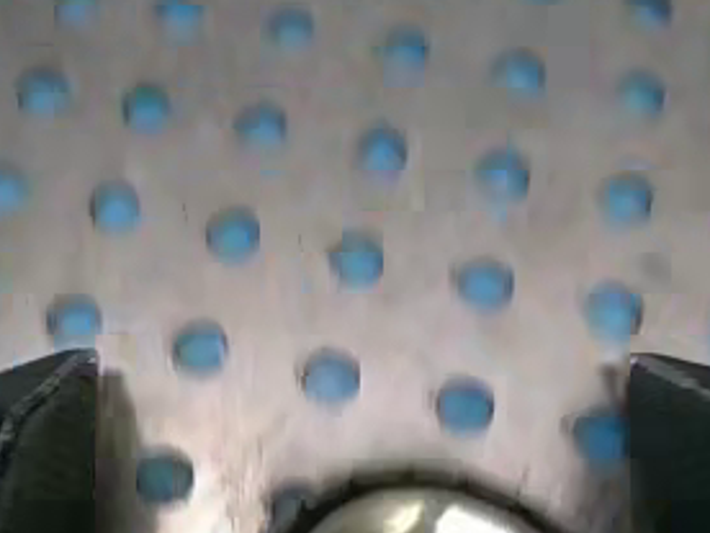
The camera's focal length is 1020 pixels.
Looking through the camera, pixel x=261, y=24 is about 13.6cm away.
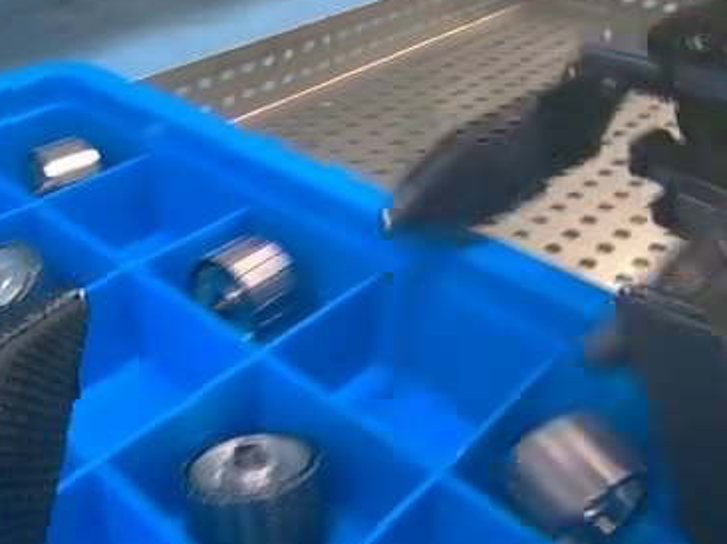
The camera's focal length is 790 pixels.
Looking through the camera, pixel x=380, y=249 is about 24.0cm away.
